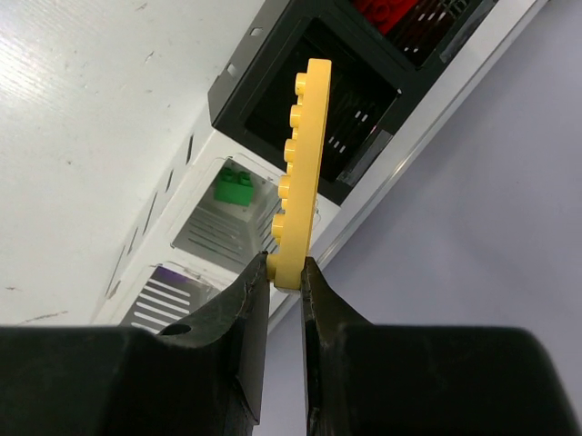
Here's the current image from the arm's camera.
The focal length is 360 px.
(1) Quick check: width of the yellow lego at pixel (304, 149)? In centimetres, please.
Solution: 1.2 cm
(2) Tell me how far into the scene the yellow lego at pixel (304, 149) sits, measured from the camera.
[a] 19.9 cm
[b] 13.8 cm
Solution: [b] 13.8 cm
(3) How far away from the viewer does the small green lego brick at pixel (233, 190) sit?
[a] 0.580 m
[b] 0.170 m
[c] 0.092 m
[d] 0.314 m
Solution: [d] 0.314 m
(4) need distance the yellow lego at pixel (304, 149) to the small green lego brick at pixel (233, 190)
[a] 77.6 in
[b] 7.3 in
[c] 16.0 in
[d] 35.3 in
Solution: [b] 7.3 in
